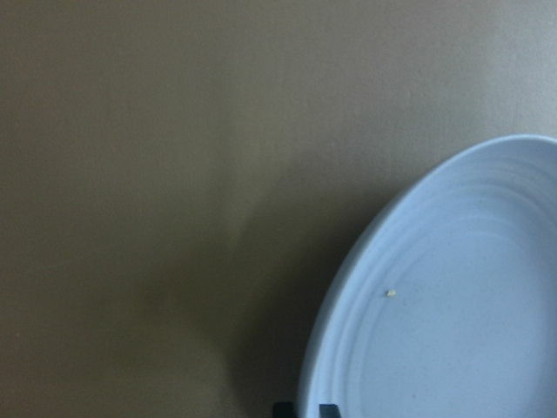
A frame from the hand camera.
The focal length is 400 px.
Q1. Based on this photo, what's the distance between the surface at 179,318 and the surface at 91,330?
(a) 8.6 in
(b) 4.5 in
(c) 2.4 in
(d) 1.3 in
A1. (d) 1.3 in

Q2. I want to know how far the surface at 417,75 is from the camera.
(a) 7.6 in
(b) 3.9 in
(c) 14.6 in
(d) 28.2 in
A2. (a) 7.6 in

Q3. Let me know the depth of the surface at 336,26.
(a) 7.0 in
(b) 4.1 in
A3. (a) 7.0 in

Q4. depth of the surface at 171,176
(a) 3.0 in
(b) 6.2 in
(c) 0.7 in
(d) 1.4 in
A4. (b) 6.2 in

Q5. From this vantage point, how far off is the surface at 179,318?
(a) 6.4 in
(b) 4.0 in
A5. (a) 6.4 in

